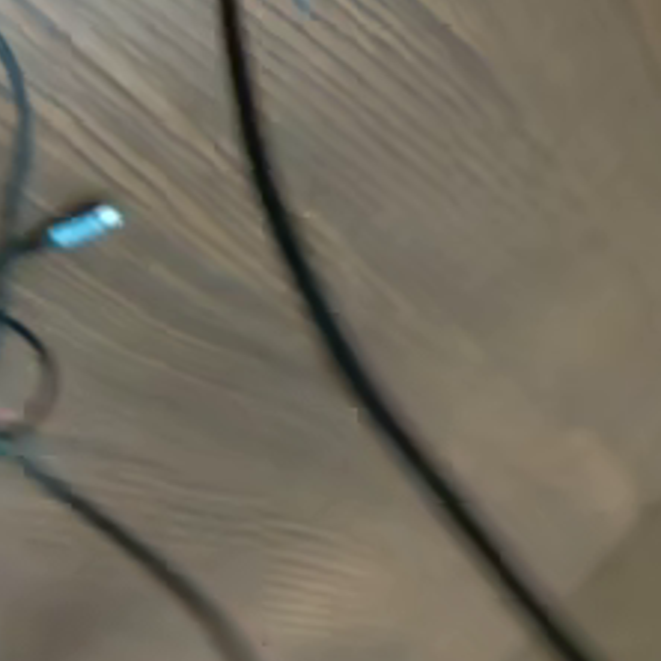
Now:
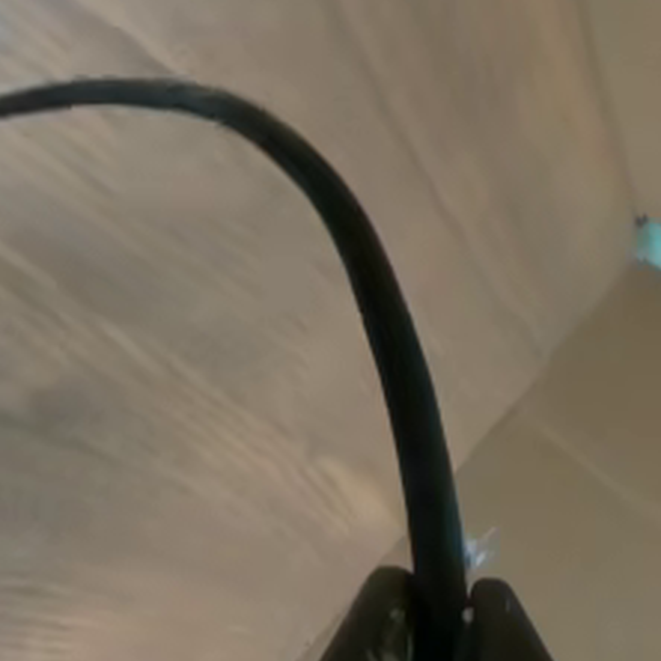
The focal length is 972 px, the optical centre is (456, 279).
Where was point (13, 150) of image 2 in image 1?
[317, 113]
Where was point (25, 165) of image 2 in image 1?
[326, 127]
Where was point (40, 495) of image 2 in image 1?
[319, 444]
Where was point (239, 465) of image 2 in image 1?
[495, 430]
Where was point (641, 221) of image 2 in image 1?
out of view
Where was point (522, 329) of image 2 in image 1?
out of view
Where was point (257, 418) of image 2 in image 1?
[514, 384]
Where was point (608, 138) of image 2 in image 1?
out of view
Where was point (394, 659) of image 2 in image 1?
on the gripper
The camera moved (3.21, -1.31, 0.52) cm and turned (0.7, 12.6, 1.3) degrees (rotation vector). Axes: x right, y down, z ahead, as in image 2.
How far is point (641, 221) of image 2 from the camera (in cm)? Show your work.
Match in image 1: out of view, so can't triangulate
Depth: about 100.7 cm
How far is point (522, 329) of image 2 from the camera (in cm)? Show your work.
Match in image 1: out of view, so can't triangulate
Depth: about 94.0 cm
